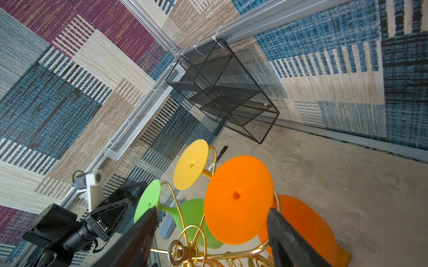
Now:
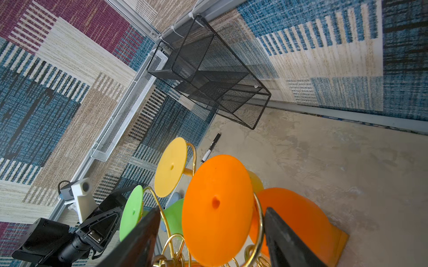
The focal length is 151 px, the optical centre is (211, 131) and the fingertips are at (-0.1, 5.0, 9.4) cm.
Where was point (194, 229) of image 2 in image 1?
[216, 215]
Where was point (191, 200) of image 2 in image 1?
[213, 192]
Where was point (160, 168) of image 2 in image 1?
[179, 165]
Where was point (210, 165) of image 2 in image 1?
[231, 164]
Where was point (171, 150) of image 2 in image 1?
[191, 150]
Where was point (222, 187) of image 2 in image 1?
[243, 182]
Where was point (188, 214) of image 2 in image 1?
[211, 202]
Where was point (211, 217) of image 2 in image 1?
[232, 206]
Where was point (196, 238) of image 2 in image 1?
[218, 223]
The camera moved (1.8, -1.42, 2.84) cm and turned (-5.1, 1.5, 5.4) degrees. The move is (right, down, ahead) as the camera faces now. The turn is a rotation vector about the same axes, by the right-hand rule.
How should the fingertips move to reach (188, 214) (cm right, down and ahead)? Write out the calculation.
Same point in image 1: (211, 202)
Lens distortion: small
Corrected for the turn = (211, 202) rotated by (5.1, -1.5, -5.4) degrees = (213, 186)
Disparity in y = 186 - 214 = -28 px
Pixels from centre = 186 - 131 = 55 px
Depth = (focal length * move down - pixels from centre * move ahead) / disparity = (151 * (-1.42) - 55 * 2.84) / (-28) = (-214.42 - 156.2) / (-28) = -370.62 / (-28) = 13.2 cm
Right of the camera ~ -2.0 cm
Down from the camera ~ 6.8 cm
Offset = (right, down, depth) - fingertips = (-2.0, 6.8, 13.2) - (-0.1, 5.0, 9.4) = (-1.9, 1.8, 3.8) cm
Would the fingertips close on that exact spot? no
